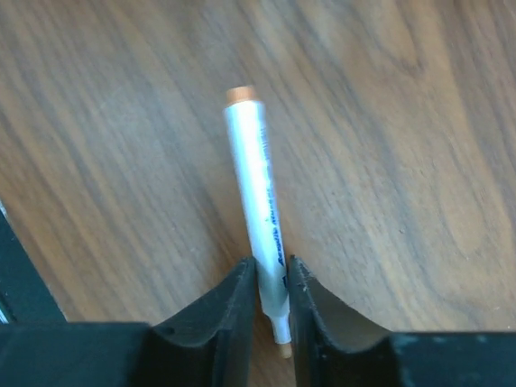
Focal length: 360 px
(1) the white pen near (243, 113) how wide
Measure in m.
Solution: 0.012 meters.
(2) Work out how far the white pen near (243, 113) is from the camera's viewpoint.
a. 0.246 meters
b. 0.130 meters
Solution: b
